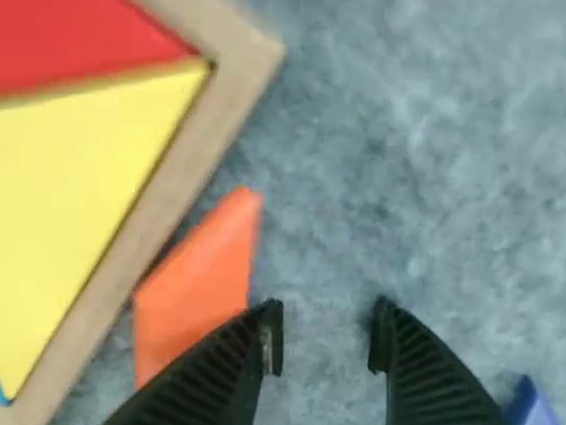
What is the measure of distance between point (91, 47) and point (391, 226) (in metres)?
0.074

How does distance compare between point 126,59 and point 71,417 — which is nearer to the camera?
point 126,59

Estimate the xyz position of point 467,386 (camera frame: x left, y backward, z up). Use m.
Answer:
(-0.035, -0.087, -0.033)

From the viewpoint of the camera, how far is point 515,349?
115 millimetres

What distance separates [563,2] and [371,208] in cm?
5.8

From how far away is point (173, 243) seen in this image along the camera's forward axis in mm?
114

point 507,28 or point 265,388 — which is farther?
point 265,388

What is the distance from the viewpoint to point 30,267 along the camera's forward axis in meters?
0.109

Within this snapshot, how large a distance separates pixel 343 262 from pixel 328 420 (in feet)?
0.150

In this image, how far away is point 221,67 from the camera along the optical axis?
9.6cm

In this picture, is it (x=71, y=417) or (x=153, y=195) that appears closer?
(x=153, y=195)

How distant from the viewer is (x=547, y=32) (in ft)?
0.317

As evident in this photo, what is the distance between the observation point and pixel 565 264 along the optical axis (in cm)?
10.9

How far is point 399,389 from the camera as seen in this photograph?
8.8 centimetres

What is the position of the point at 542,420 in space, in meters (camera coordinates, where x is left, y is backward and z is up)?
(-0.064, -0.110, -0.051)

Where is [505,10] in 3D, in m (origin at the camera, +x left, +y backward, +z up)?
(-0.046, -0.096, 0.042)

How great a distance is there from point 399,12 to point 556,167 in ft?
0.162

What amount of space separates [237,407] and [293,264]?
3.7cm

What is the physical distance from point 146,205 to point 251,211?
0.023m

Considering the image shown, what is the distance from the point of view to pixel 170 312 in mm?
111

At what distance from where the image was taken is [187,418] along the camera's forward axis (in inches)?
3.28
